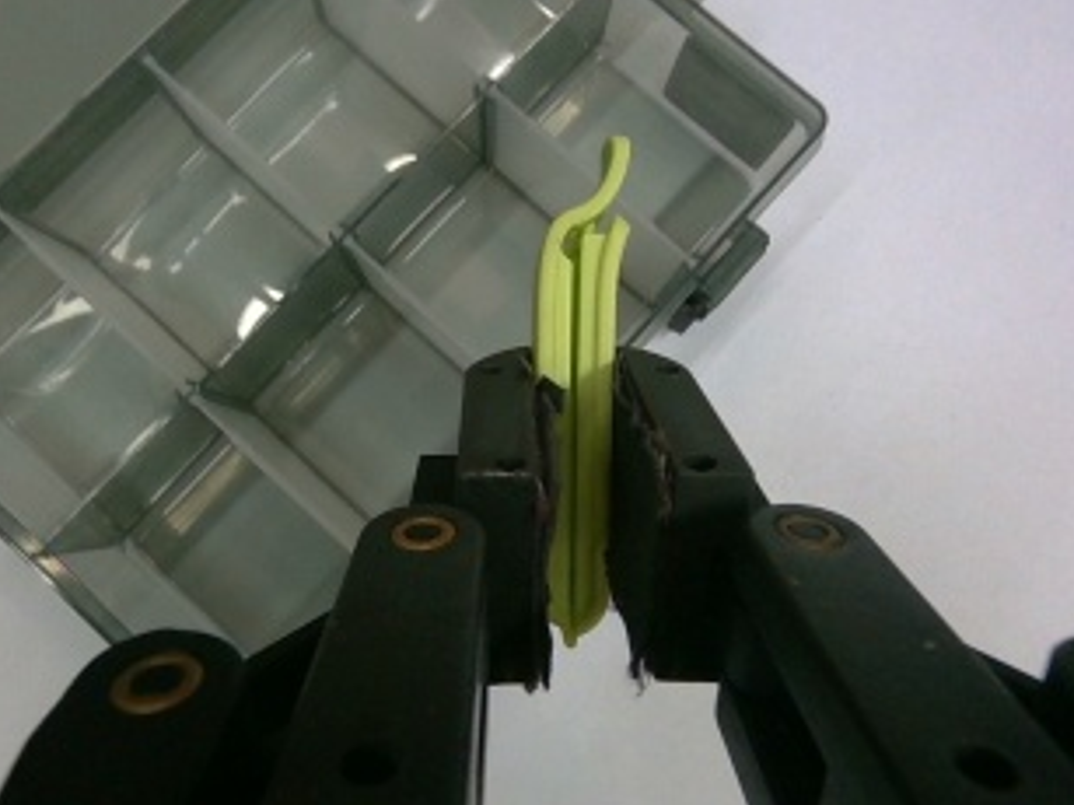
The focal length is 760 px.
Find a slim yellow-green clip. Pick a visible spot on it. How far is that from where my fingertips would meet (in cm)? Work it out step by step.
Where the fingertips would meet: pixel (565, 439), depth ≈ 11.4 cm
Slim yellow-green clip: pixel (578, 264), depth ≈ 8.7 cm
Ahead = object depth − fingertip depth = 8.7 − 11.4 = -2.7 cm
Right of the fingertips ≈ -0.1 cm
Down from the fingertips ≈ -2.2 cm
Total distance = √(ahead² + right² + down²) = √((-2.7)² + (-0.1)² + (-2.2)²) = 3.5 cm
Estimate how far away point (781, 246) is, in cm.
21.3
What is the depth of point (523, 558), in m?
0.08
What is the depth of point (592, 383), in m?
0.09
